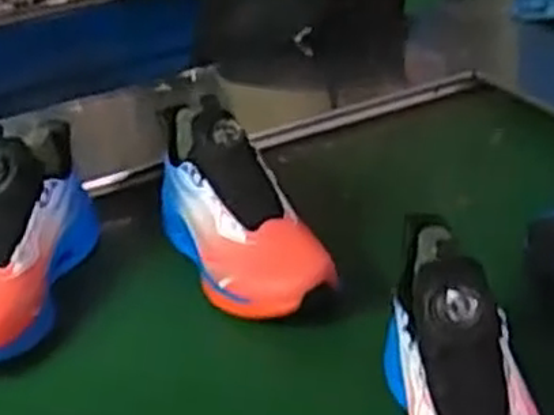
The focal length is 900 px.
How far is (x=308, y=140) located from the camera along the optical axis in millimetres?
1059

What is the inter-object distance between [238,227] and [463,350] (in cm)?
26.7

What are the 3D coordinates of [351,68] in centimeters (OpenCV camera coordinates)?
(9.9, -18.5, 120.0)

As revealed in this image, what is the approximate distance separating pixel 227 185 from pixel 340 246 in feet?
0.44

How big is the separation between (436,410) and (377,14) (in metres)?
0.77

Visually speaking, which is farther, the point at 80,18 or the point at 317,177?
the point at 80,18

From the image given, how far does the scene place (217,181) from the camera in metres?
0.78

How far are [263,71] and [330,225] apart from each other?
0.49m

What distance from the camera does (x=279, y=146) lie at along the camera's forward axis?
41.30 inches

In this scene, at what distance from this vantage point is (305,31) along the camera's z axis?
1.21 meters

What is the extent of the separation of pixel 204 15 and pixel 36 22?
13.60 inches

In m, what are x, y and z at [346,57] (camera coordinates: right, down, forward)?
(0.091, -0.199, 1.196)

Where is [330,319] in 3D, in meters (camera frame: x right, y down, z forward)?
(0.045, 0.096, 0.774)

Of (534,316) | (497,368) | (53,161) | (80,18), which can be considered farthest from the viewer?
(80,18)

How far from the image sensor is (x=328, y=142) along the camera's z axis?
1.05 metres

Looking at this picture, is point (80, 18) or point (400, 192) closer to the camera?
point (400, 192)

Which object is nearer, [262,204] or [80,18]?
[262,204]

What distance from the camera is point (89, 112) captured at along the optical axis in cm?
182.8

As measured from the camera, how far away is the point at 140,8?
163.5 centimetres

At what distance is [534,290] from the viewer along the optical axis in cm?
74.8

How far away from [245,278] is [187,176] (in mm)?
119

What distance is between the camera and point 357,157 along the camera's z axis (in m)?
0.99

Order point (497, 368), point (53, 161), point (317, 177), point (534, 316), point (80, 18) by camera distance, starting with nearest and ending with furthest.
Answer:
point (497, 368)
point (534, 316)
point (53, 161)
point (317, 177)
point (80, 18)
